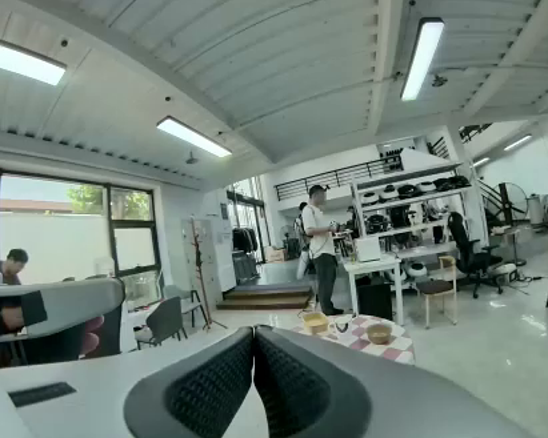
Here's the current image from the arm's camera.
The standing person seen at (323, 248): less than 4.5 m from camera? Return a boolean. True
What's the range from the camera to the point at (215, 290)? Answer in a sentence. From where the picture was taken, the point at (215, 290) is about 3.69 m away.
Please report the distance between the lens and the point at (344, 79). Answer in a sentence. The distance between the lens and the point at (344, 79) is 2.05 m.
